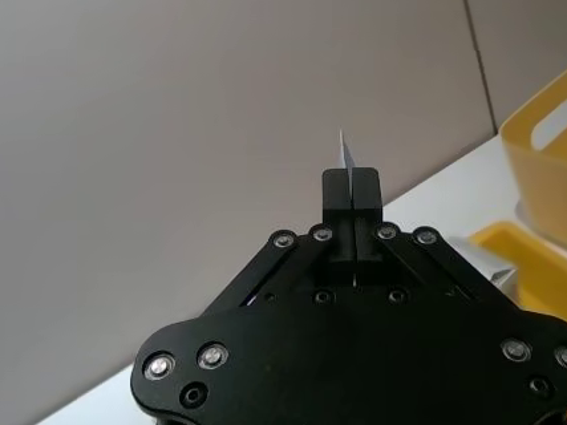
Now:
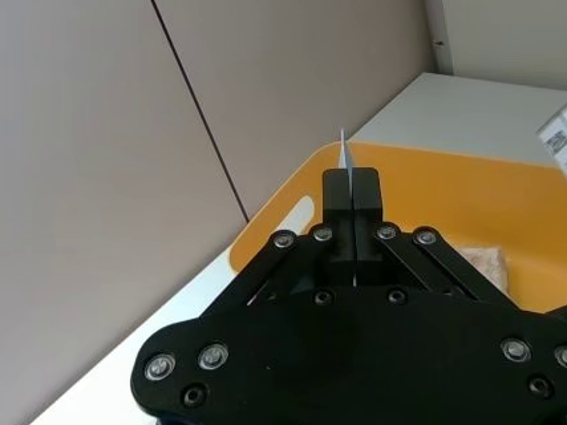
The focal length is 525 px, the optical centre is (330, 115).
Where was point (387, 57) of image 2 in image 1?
out of view
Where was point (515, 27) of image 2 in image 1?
out of view
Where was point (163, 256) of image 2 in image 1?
[422, 146]
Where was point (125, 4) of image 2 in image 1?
out of view
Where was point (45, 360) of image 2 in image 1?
hidden
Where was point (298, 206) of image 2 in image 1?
[557, 113]
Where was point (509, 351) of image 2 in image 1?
on the gripper
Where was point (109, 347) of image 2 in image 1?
hidden
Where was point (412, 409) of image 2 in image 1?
on the gripper
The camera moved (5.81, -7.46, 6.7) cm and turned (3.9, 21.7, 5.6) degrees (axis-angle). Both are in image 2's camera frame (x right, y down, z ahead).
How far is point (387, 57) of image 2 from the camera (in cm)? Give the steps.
In image 1: out of view, so can't triangulate
Depth by eye ≈ 84.1 cm
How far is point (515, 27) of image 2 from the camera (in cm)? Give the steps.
In image 1: out of view, so can't triangulate
Depth by eye ≈ 77.6 cm
